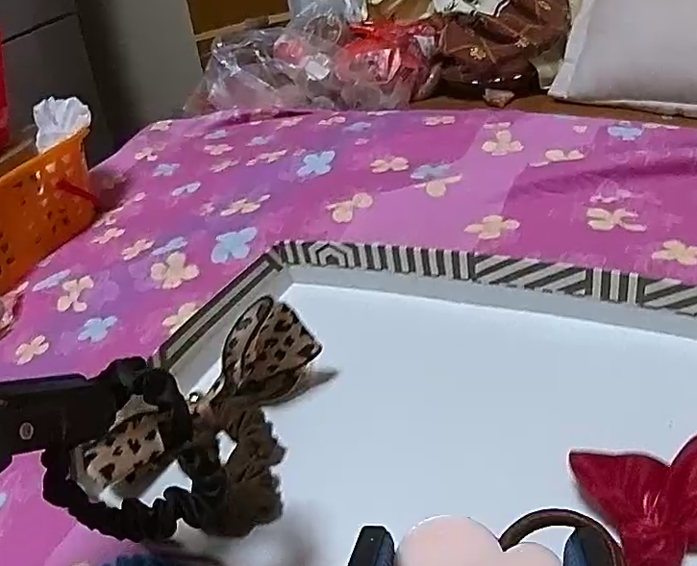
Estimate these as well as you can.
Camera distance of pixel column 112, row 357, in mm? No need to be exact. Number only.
427

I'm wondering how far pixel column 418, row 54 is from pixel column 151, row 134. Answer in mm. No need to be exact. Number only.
465

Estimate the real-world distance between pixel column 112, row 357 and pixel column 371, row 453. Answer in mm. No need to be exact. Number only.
243

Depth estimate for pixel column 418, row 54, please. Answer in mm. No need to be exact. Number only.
982

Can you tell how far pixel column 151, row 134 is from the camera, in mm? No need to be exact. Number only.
939

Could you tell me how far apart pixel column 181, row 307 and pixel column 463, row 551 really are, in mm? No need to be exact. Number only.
389

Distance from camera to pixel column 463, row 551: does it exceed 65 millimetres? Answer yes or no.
Yes.

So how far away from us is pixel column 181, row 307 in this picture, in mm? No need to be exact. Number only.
463

